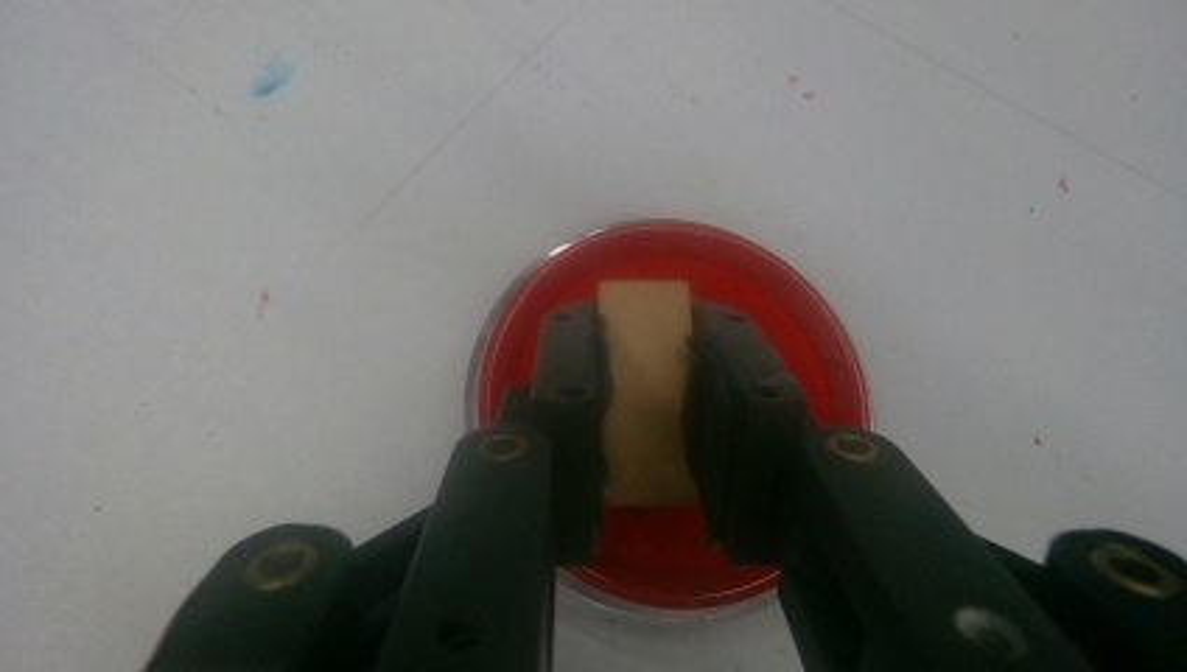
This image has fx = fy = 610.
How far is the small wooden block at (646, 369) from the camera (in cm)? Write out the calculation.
Real span ≈ 3.4 cm
Edge pixels: (644, 280), (650, 504)
Span in the image = √((650 - 644)² + (504 - 280)²) = 224 px
Depth = focal length · real span / span in the image = 610 · 3.4 / 224 = 9.3 cm
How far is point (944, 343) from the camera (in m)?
0.142
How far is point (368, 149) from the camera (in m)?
0.148
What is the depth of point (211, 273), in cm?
13.5
